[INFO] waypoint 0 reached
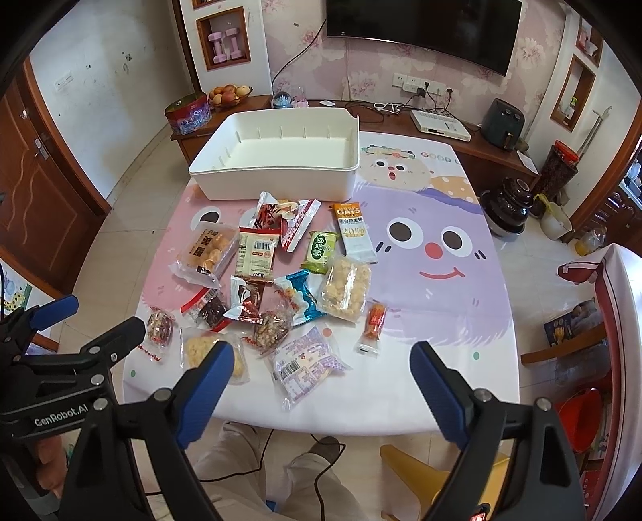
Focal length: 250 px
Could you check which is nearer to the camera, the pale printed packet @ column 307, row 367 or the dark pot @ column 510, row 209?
the pale printed packet

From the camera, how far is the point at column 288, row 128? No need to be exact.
roughly 52 centimeters

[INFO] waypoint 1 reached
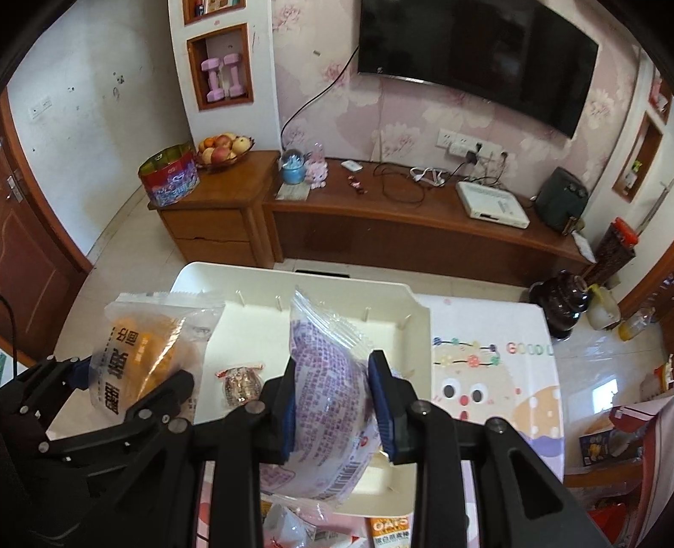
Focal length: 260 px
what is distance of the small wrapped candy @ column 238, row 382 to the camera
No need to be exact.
roughly 27 centimeters

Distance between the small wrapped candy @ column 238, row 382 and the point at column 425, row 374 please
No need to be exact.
roughly 21 centimeters

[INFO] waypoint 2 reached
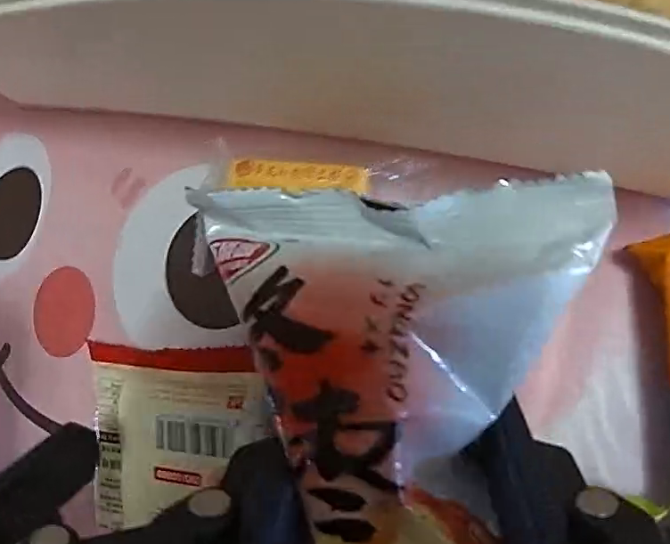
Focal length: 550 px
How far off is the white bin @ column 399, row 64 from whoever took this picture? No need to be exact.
roughly 10 centimeters

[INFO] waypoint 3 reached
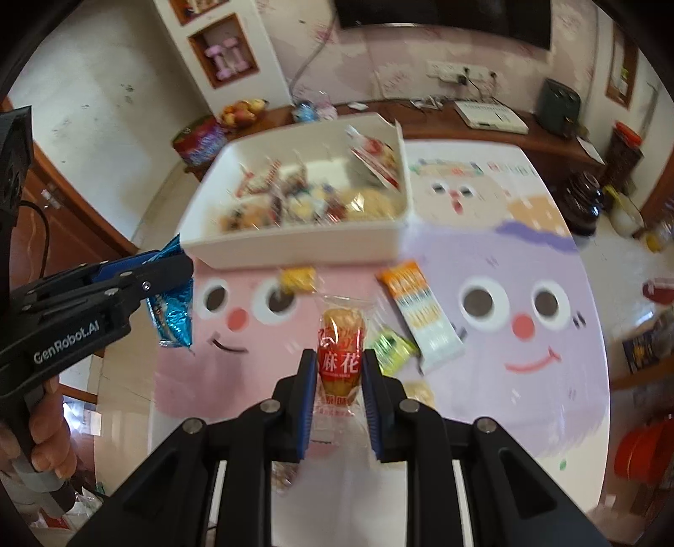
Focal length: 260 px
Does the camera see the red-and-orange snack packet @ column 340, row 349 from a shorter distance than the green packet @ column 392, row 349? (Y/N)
Y

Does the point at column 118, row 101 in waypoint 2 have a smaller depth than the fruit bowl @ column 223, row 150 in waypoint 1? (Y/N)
Y

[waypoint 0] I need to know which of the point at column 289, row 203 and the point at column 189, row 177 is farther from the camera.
the point at column 189, row 177

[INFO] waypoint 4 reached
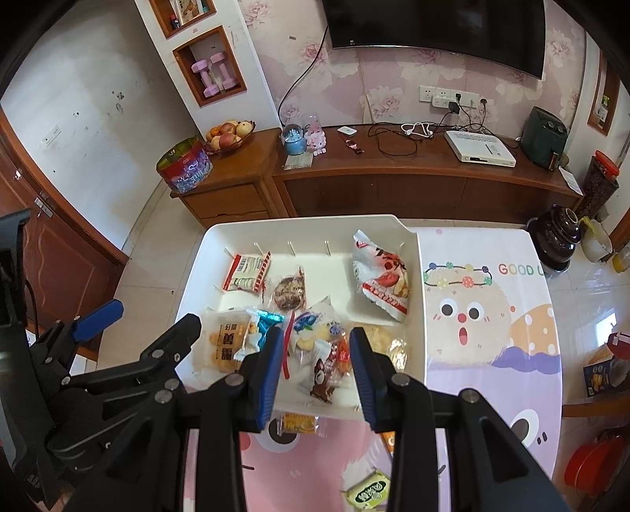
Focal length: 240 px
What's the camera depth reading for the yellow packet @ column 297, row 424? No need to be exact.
roughly 26 centimeters

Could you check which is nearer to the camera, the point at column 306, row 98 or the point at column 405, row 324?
the point at column 405, row 324

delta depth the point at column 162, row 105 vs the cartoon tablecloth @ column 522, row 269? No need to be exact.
roughly 134 centimeters

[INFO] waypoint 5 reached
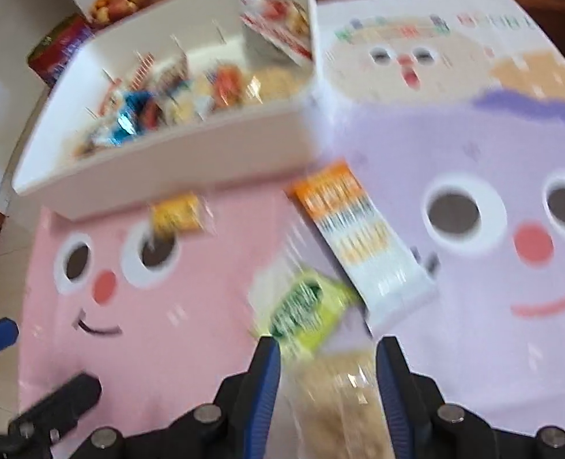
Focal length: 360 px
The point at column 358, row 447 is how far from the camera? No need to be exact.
roughly 17 centimeters

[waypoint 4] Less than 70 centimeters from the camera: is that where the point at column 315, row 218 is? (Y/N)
Y

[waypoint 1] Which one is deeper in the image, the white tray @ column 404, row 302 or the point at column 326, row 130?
the point at column 326, row 130

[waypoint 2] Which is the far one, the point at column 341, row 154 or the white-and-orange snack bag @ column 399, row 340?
the point at column 341, row 154

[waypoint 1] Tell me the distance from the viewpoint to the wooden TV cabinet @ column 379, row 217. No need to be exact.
roughly 98 centimeters

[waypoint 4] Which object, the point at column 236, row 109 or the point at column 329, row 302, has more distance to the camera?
the point at column 236, row 109

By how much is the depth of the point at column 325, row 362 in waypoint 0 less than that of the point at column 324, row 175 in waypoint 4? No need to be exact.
72 centimeters

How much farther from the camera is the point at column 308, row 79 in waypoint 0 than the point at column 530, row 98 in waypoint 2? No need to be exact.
104 centimeters

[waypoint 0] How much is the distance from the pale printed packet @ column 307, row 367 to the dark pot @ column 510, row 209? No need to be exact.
roughly 142 centimeters

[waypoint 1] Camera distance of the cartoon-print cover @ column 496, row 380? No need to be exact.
roughly 30 centimeters

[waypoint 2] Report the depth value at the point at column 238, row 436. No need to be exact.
roughly 15 centimeters

